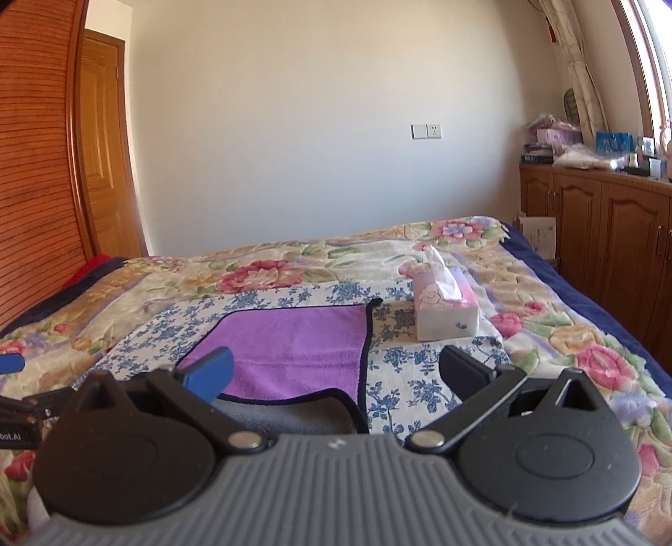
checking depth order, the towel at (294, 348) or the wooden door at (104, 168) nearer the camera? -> The towel.
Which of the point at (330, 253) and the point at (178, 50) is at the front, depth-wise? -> The point at (330, 253).
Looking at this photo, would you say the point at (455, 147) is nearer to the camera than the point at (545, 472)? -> No.
